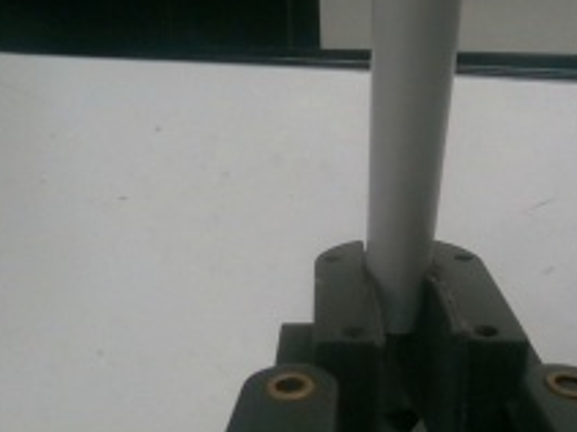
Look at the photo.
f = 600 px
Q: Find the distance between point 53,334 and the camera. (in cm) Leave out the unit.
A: 19.5
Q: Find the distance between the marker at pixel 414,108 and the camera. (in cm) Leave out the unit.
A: 7.8
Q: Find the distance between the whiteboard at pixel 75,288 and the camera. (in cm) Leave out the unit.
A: 20.2
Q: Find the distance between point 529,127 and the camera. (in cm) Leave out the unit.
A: 15.2
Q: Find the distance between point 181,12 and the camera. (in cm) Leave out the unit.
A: 140.3
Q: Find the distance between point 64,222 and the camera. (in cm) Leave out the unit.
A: 22.6
